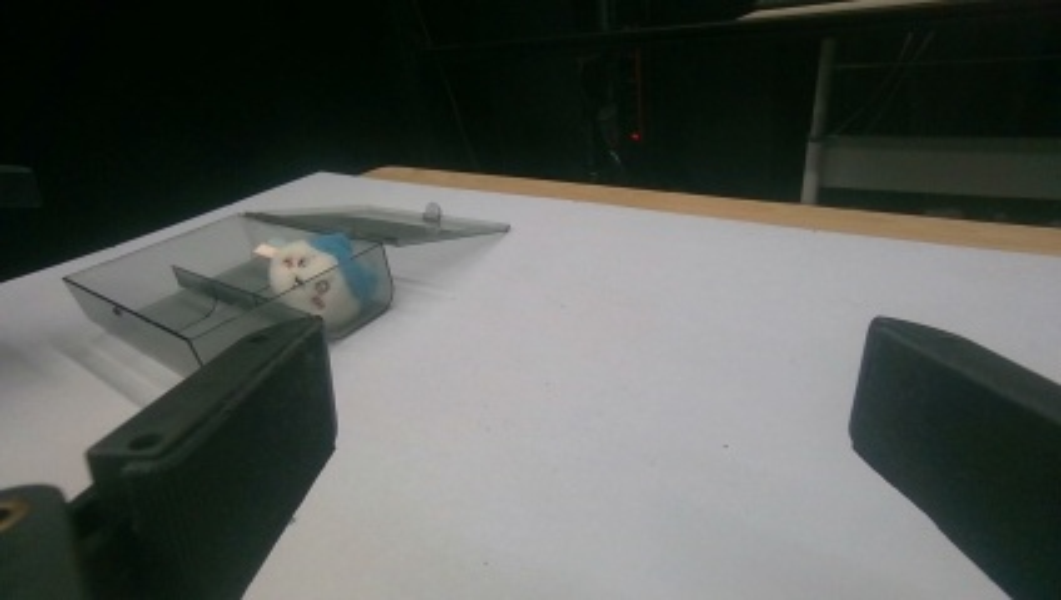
the small plush toy grip opening:
6 centimetres
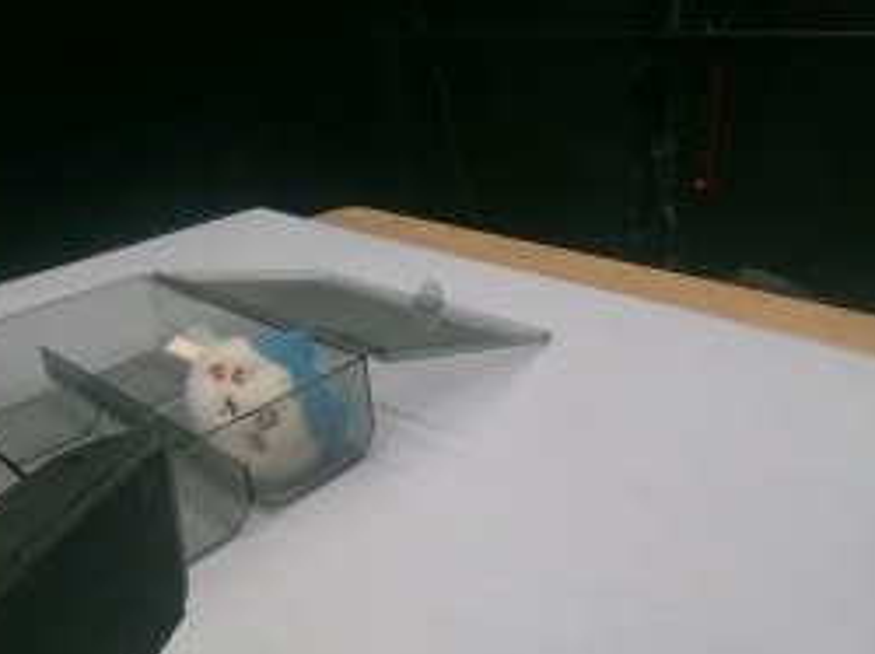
the white-and-blue plush toy grip opening:
6 centimetres
